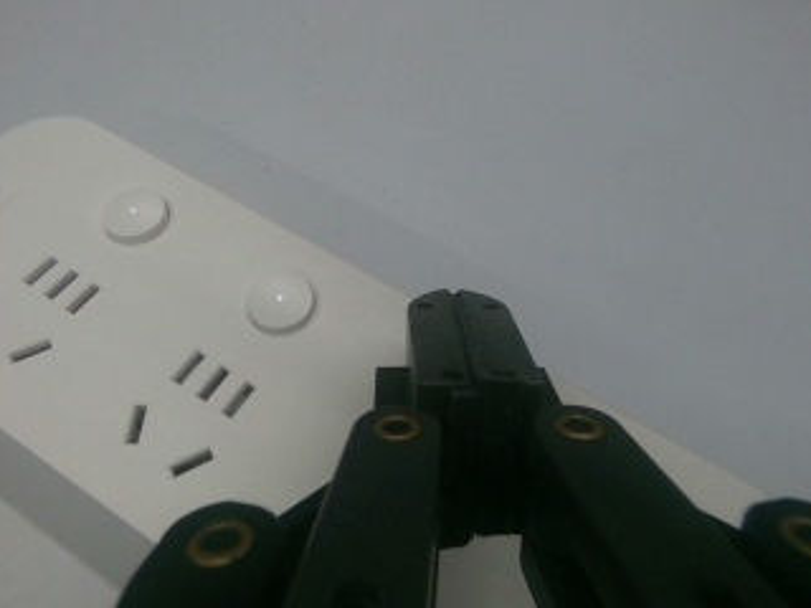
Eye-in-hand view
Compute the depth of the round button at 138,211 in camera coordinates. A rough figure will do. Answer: 5 inches
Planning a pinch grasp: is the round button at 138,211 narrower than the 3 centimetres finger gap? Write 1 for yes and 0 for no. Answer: 1
